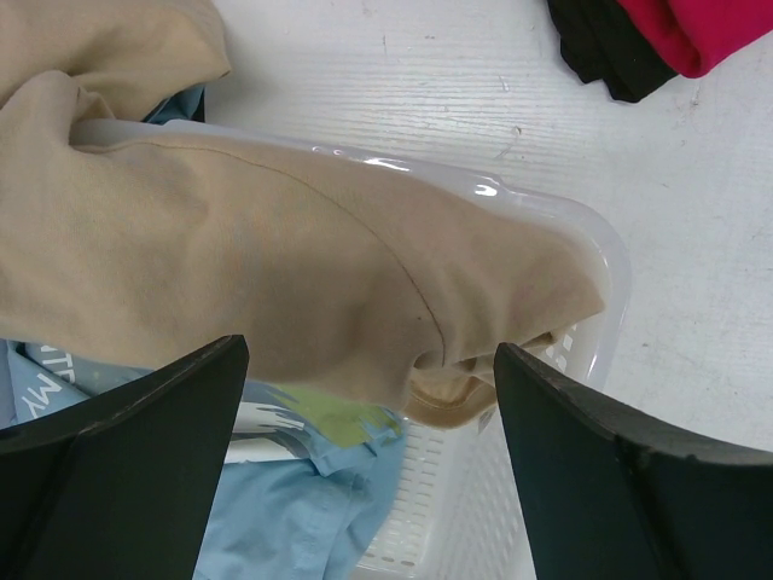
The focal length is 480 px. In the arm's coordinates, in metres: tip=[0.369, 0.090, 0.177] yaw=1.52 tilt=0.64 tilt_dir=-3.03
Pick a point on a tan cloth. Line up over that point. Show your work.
Tan cloth: at (371, 286)
Spot straight below the gripper: (380, 322)
Gap right in the picture: about -0.004 m
Gap up in the picture: about 0.013 m
Picture right, in the arm's axes = (cos(yaw), sin(yaw)) = (cos(1.52), sin(1.52)) = (0.051, 0.999)
Picture up, in the arm's axes = (-sin(yaw), cos(yaw)) = (-0.999, 0.051)
Move = gap right * picture right + gap up * picture up = -0.004 * (0.051, 0.999) + 0.013 * (-0.999, 0.051) = (-0.013, -0.003) m
Target = tip + move = (0.369, 0.090) + (-0.013, -0.003) = (0.356, 0.087) m
Distance to move = sqrt((-0.013)^2 + (-0.003)^2) = 0.013 m
Already lined up (within 0.02 m)? 0.013 < 0.02, so yes
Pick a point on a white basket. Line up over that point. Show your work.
White basket: at (454, 525)
Spot straight below the gripper: (380, 322)
Gap right in the picture: about 0.038 m
Gap up in the picture: about -0.205 m
Picture right, in the arm's axes = (cos(yaw), sin(yaw)) = (cos(1.52), sin(1.52)) = (0.051, 0.999)
Picture up, in the arm's axes = (-sin(yaw), cos(yaw)) = (-0.999, 0.051)
Move = gap right * picture right + gap up * picture up = 0.038 * (0.051, 0.999) + (-0.205) * (-0.999, 0.051) = (0.207, 0.028) m
Target = tip + move = (0.369, 0.090) + (0.207, 0.028) = (0.576, 0.118) m
Distance to move = sqrt(0.207^2 + 0.028^2) = 0.209 m
Already lined up (within 0.02 m)? 0.209 >= 0.02, so no
